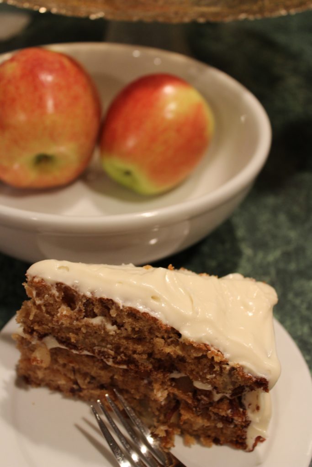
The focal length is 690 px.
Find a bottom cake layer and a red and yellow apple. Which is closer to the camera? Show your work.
Bottom cake layer: pixel (143, 394), depth ≈ 28.8 cm
Red and yellow apple: pixel (155, 133), depth ≈ 36.9 cm
Comparison: 28.8 < 36.9
Answer: bottom cake layer
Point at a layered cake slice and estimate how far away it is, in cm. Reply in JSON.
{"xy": [155, 346], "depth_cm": 27.1}
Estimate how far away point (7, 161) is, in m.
0.356
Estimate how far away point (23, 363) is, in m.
0.289
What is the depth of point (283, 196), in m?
0.429
